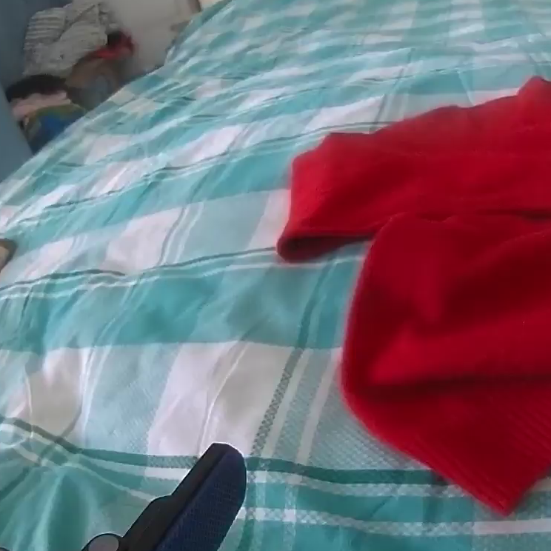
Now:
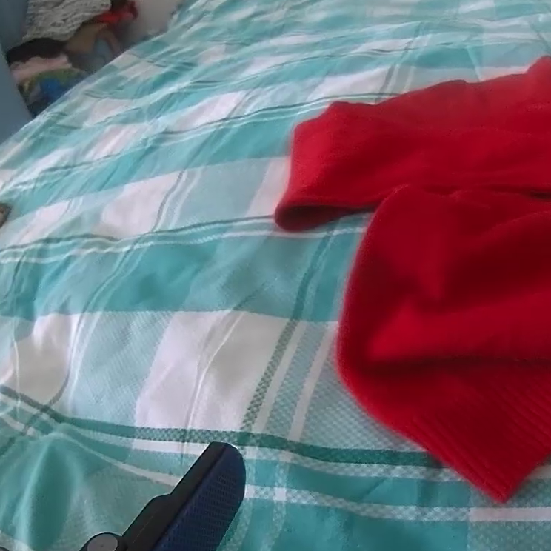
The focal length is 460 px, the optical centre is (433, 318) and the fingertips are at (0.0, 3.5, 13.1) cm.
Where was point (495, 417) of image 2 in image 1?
[496, 434]
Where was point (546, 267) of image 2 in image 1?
[541, 286]
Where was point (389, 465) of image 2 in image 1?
[395, 484]
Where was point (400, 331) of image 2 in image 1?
[400, 355]
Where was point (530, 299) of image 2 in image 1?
[525, 318]
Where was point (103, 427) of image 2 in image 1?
[116, 457]
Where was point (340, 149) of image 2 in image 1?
[337, 181]
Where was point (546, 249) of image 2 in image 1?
[540, 268]
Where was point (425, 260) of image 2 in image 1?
[422, 285]
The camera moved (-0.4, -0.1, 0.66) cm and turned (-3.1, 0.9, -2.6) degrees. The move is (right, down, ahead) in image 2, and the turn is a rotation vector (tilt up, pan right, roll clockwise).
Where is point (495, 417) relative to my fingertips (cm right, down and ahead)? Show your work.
Match in image 1: (496, 434)
Lens distortion: small
With the camera's turn undone = (496, 434) rotated by (3.1, -0.9, 2.6) degrees = (483, 410)
Parallax in x = 483 - 495 = -12 px
Pixels from centre = 483 - 433 = 50 px
Depth = (focal length × move right - pixels from centre × move ahead) / parallax = (460 × (-0.4) - 50 × 0.66) / (-12) = (-184 - 33) / (-12) = -217 / (-12) = 18.1 cm
Right of the camera = (x - centre x) × depth / focal length = (495 - 433) × 18.1 / 460 = 2.4 cm
Down from the camera = (y - centre y) × depth / focal length = (417 - 318) × 18.1 / 460 = 3.9 cm
Offset = (right, down, depth) - fingertips = (2.4, 3.9, 18.1) - (0.0, 3.5, 13.1) = (2.4, 0.4, 5.0) cm
Is that point where the fingertips would close? no
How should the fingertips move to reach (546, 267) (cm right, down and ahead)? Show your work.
Match in image 1: (541, 286)
Lens distortion: too large to triangulate
Depth ≈ 21.8 cm
Right of the camera ≈ 5.5 cm
Down from the camera ≈ -2.5 cm
Offset = (right, down, depth) - fingertips = (5.5, -2.5, 21.8) - (0.0, 3.5, 13.1) = (5.5, -6.0, 8.7) cm
Is that point where the fingertips would close? no
